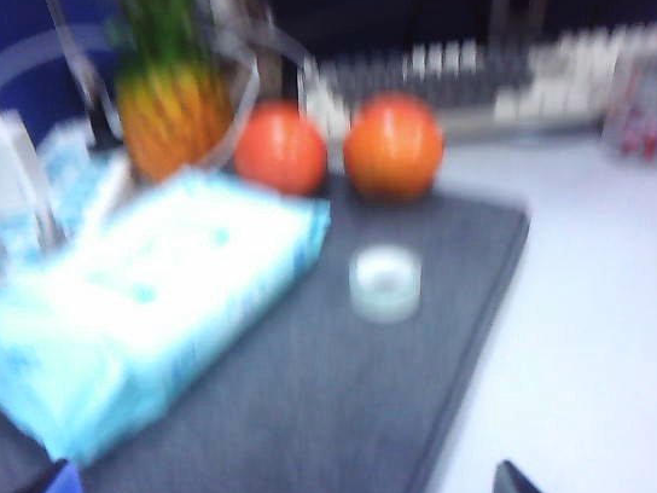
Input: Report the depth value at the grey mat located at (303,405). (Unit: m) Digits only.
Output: 0.284
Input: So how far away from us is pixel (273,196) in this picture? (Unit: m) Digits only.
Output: 0.436
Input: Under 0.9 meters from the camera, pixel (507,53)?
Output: yes
